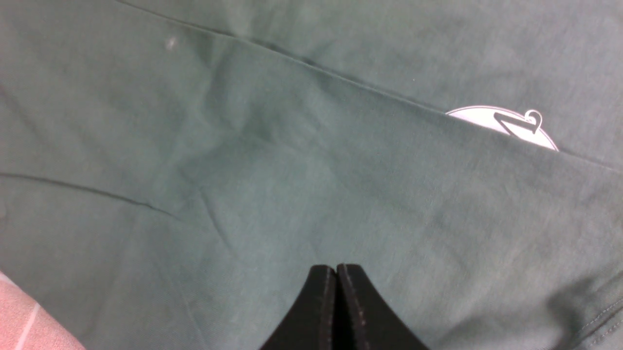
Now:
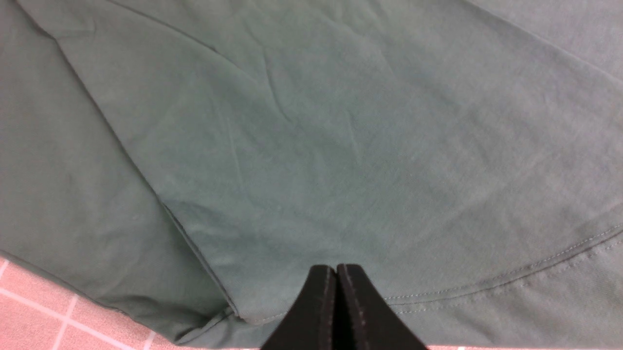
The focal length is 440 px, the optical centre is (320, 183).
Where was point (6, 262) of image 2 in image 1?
out of view
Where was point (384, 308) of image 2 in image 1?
on the gripper
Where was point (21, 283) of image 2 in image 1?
out of view
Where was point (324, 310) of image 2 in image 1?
on the gripper
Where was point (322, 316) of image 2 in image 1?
on the gripper
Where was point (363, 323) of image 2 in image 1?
on the gripper
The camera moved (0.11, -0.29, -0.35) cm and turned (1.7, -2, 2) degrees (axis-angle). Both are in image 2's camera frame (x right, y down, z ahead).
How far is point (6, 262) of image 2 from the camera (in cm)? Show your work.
Match in image 1: out of view, so can't triangulate
Depth by eye ≈ 25.5 cm
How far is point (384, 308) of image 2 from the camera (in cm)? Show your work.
Match in image 1: it moves with the camera, so can't triangulate
Depth by eye ≈ 9.0 cm
